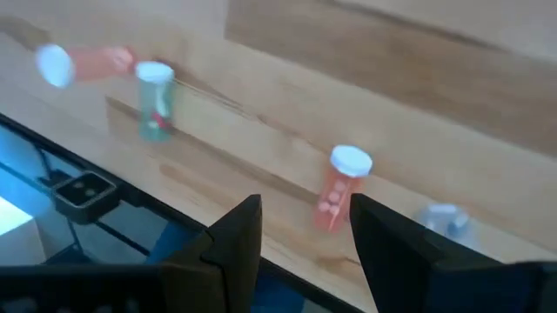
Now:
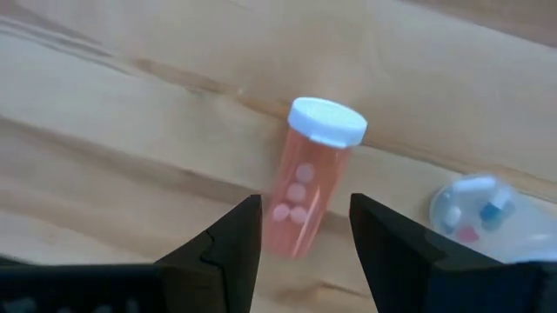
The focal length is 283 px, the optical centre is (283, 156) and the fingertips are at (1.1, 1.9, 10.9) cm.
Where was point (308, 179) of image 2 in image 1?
[341, 190]
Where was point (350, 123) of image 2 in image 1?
[359, 164]
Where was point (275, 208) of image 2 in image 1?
[320, 203]
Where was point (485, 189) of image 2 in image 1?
[449, 212]
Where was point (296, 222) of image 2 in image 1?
[332, 213]
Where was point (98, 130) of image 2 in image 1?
[233, 147]
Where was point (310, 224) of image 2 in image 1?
[339, 216]
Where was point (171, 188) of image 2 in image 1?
[265, 183]
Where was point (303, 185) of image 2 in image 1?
[338, 193]
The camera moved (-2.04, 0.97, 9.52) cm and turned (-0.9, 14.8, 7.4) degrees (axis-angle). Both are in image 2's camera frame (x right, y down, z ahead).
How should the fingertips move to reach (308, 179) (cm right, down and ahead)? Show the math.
Same point in image 1: (341, 190)
Lens distortion: small
Without the rotation = (341, 190) rotated by (0.9, -14.8, -7.4) degrees = (271, 182)
Parallax in x = 271 - 308 = -37 px
Pixels from centre = 271 - 283 = -12 px
Depth = (focal length * move right - pixels from centre * move ahead) / parallax = (283 * (-2.04) - (-12) * 9.52) / (-37) = (-577.32 - (-114.24)) / (-37) = -463.08 / (-37) = 12.5 cm
Right of the camera = (x - centre x) * depth / focal length = (308 - 283) * 12.5 / 283 = 1.1 cm
Down from the camera = (y - centre y) * depth / focal length = (179 - 156) * 12.5 / 283 = 1.0 cm
Offset = (right, down, depth) - fingertips = (1.1, 1.0, 12.5) - (1.1, 1.9, 10.9) = (0.0, -0.9, 1.6) cm
Between the fingers? no
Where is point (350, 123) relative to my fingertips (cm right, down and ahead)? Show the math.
Same point in image 1: (359, 164)
Lens distortion: small
Without the rotation = (359, 164) rotated by (0.9, -14.8, -7.4) degrees = (284, 154)
Parallax in x = 284 - 350 = -66 px
Pixels from centre = 284 - 283 = 1 px
Depth = (focal length * move right - pixels from centre * move ahead) / parallax = (283 * (-2.04) - 1 * 9.52) / (-66) = (-577.32 - 9.52) / (-66) = -586.84 / (-66) = 8.9 cm
Right of the camera = (x - centre x) * depth / focal length = (350 - 283) * 8.9 / 283 = 2.1 cm
Down from the camera = (y - centre y) * depth / focal length = (123 - 156) * 8.9 / 283 = -1.0 cm
Offset = (right, down, depth) - fingertips = (2.1, -1.0, 8.9) - (1.1, 1.9, 10.9) = (1.0, -2.9, -2.0) cm
Between the fingers? no
